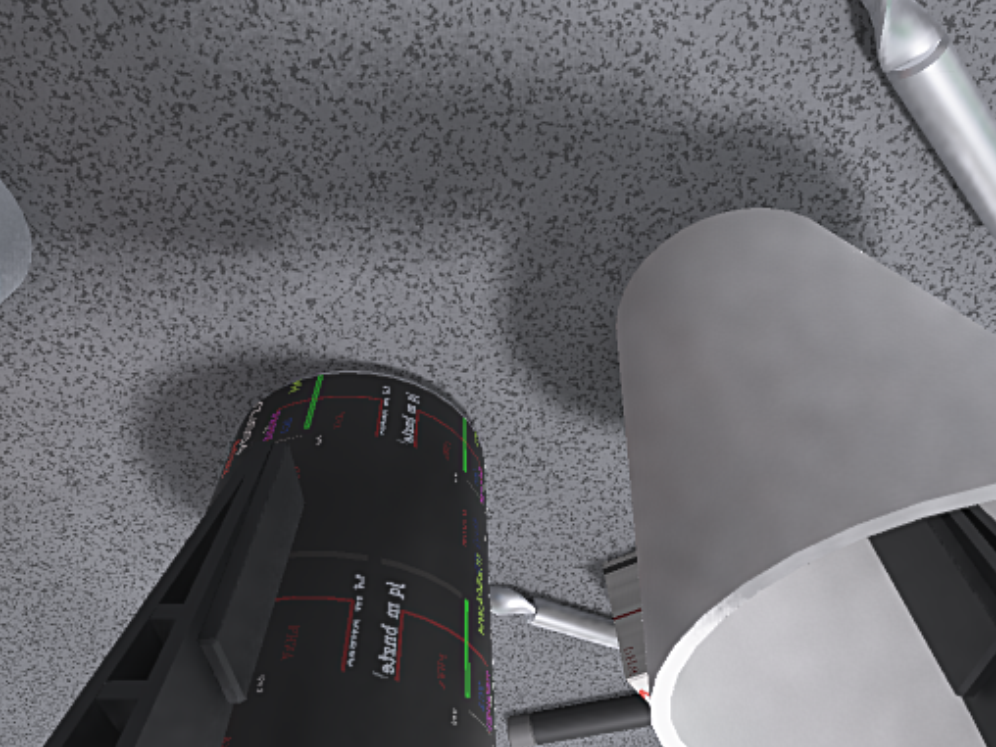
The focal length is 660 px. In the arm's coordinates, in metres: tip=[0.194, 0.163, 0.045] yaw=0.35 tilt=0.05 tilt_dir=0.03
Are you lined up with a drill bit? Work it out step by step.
Drill bit: pixel (898, 18)
Where the gripper would land: (532, 243)
Offset right in the image ≈ 0.068 m
Offset up in the image ≈ 0.051 m
Image right, in the arm's axes = (cos(yaw), sin(yaw)) = (cos(0.35), sin(0.35)) = (0.939, 0.343)
Image up, in the arm's axes = (-sin(yaw), cos(yaw)) = (-0.343, 0.939)
Move = offset right × image right + offset up × image up = 0.068 × (0.939, 0.343) + 0.051 × (-0.343, 0.939) = (0.046, 0.071) m
New position = tip + move = (0.194, 0.163) + (0.046, 0.071) = (0.240, 0.234) m
Length of the move = √(0.046² + 0.071²) = 0.085 m
Lined up (within 0.02 m)? 0.085 ≥ 0.02, so no
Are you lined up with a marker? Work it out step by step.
Marker: pixel (579, 720)
Where the gripper would land: (532, 243)
Offset right in the image ≈ 0.023 m
Offset up in the image ≈ -0.231 m
Image right, in the arm's axes = (cos(yaw), sin(yaw)) = (cos(0.35), sin(0.35)) = (0.939, 0.343)
Image up, in the arm's axes = (-sin(yaw), cos(yaw)) = (-0.343, 0.939)
Move = offset right × image right + offset up × image up = 0.023 × (0.939, 0.343) + (-0.231) × (-0.343, 0.939) = (0.101, -0.209) m
New position = tip + move = (0.194, 0.163) + (0.101, -0.209) = (0.295, -0.046) m
Length of the move = √(0.101² + (-0.209)²) = 0.232 m
Lined up (within 0.02 m)? 0.232 ≥ 0.02, so no
